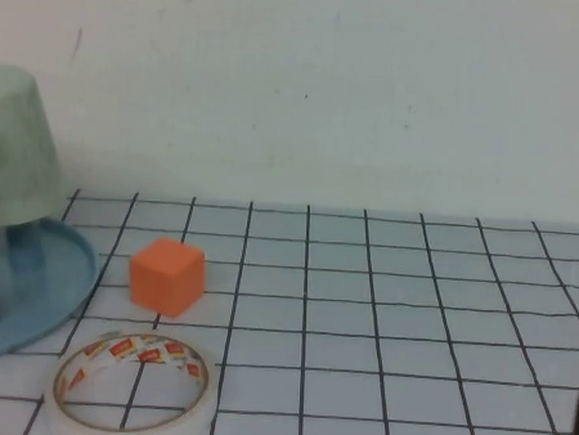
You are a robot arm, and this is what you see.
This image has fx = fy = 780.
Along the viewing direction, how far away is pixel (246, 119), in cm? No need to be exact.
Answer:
55 cm.
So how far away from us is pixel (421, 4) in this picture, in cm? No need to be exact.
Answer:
Looks like 51 cm.
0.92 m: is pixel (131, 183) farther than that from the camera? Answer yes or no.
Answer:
no
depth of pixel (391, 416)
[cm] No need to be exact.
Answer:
The camera is 39 cm from pixel (391, 416).
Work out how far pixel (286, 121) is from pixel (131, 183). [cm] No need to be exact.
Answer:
~12 cm
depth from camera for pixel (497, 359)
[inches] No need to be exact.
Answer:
Somewhere near 17 in.
